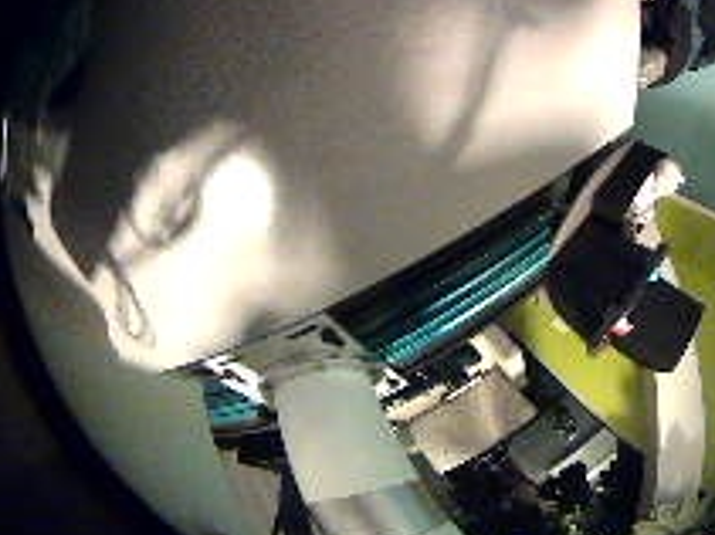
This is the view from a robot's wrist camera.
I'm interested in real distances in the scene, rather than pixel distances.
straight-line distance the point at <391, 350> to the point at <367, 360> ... 1.5 inches
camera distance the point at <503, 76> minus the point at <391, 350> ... -8.2 inches
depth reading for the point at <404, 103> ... 3.4 inches
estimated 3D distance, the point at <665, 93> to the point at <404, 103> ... 81.5 inches
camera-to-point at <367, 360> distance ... 10.2 inches
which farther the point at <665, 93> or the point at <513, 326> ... the point at <513, 326>
